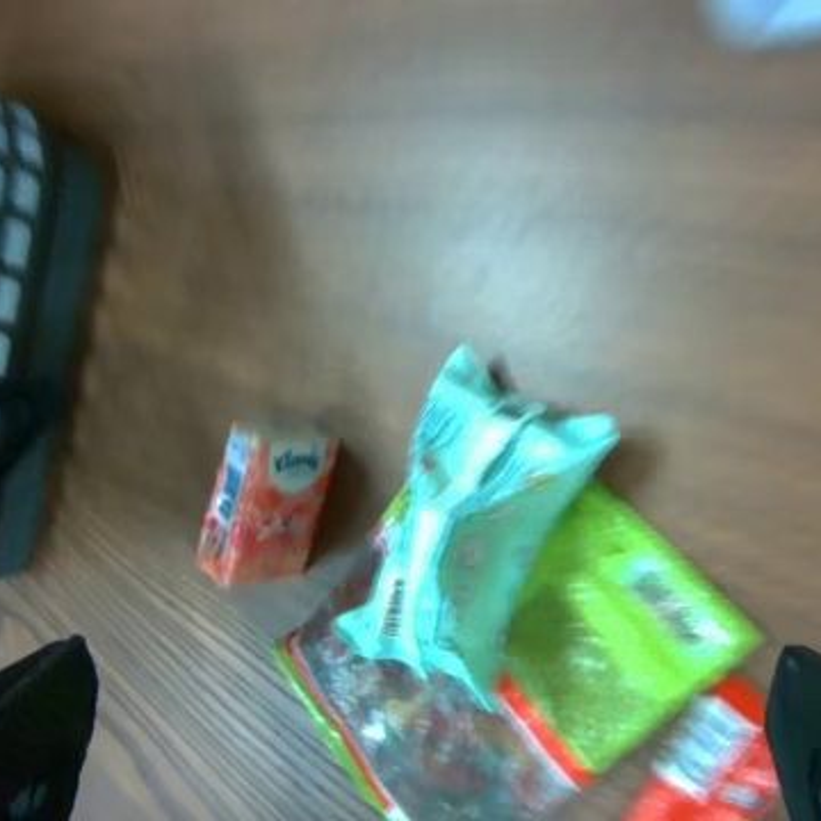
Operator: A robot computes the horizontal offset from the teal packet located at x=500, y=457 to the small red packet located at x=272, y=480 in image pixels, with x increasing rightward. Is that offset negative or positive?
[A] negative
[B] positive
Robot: [A]
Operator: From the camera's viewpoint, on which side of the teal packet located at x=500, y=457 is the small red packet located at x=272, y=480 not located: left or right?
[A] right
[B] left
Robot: [A]
